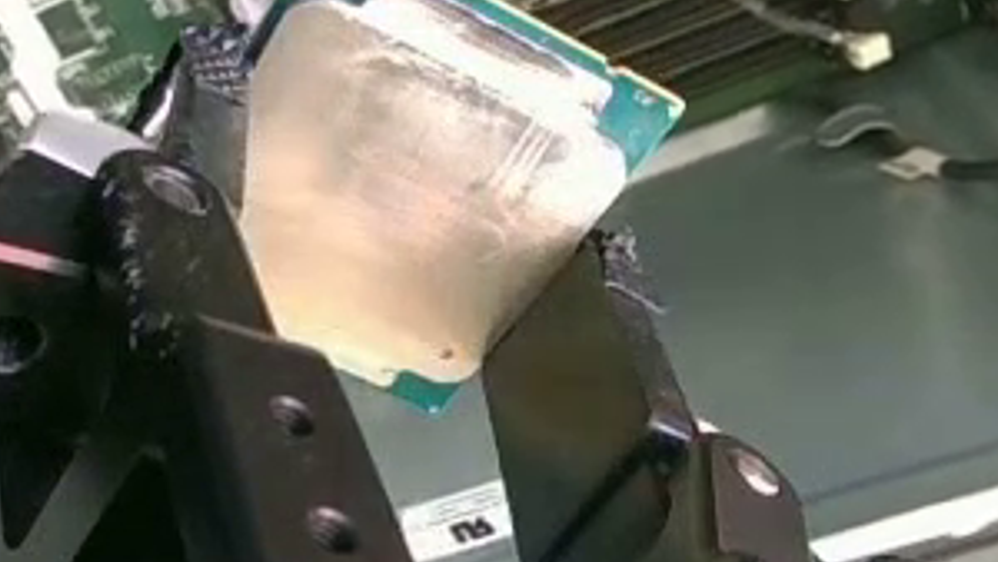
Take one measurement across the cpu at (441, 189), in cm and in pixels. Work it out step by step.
Physical size: about 4.3 cm
Edges: (242, 53), (556, 267)
Apparent size = sqrt((556 - 242)^2 + (267 - 53)^2) = 380 px
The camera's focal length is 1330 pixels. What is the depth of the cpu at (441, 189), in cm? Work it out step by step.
Distance from the camera = focal length * physical size / apparent size = 1330 * 4.3 / 380 = 15.1 cm
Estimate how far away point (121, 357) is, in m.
0.098
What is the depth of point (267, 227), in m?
0.149
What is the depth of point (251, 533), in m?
0.076
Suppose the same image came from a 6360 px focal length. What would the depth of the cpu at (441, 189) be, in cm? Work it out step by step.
Distance from the camera = focal length * physical size / apparent size = 6360 * 4.3 / 380 = 72.0 cm
